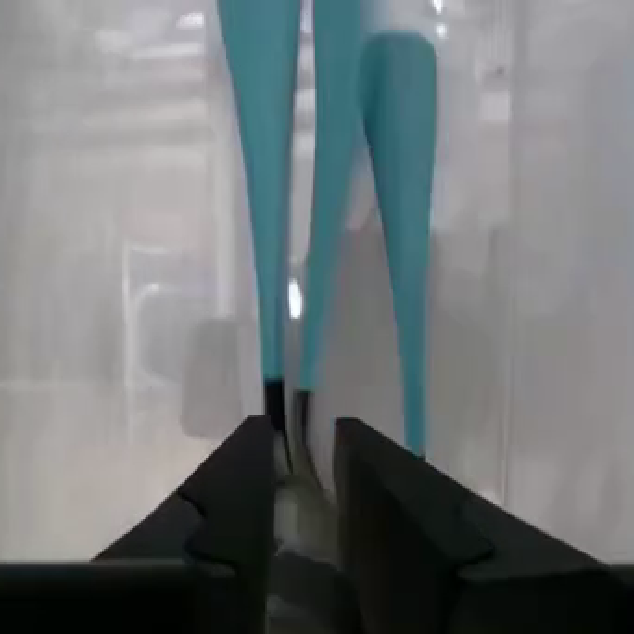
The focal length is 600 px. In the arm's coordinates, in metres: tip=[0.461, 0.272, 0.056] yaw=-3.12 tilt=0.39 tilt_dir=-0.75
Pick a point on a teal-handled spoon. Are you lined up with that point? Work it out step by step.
Teal-handled spoon: at (256, 186)
Going straight down, the gripper lands at: (324, 417)
Gap right in the picture ≈ -0.014 m
Gap up in the picture ≈ 0.050 m
Picture right, in the arm's axes = (cos(yaw), sin(yaw)) = (cos(-3.12), sin(-3.12)) = (-1.000, -0.022)
Picture up, in the arm's axes = (-sin(yaw), cos(yaw)) = (0.022, -1.000)
Move = gap right · picture right + gap up · picture up = -0.014 · (-1.000, -0.022) + 0.050 · (0.022, -1.000) = (0.015, -0.050) m
New position = tip + move = (0.461, 0.272) + (0.015, -0.050) = (0.476, 0.222) m
Length of the move = √(0.015² + (-0.050)²) = 0.052 m
Lined up (within 0.02 m)? 0.052 ≥ 0.02, so no
